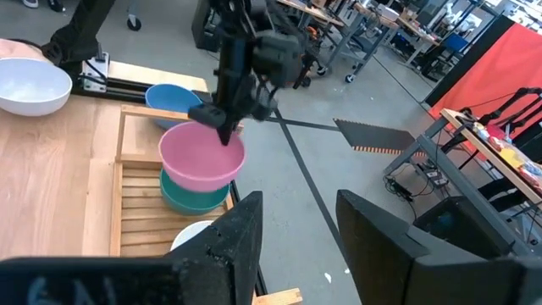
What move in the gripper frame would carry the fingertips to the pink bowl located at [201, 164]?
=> left by 146 mm, down by 146 mm, forward by 386 mm
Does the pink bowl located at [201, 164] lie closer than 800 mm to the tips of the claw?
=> yes
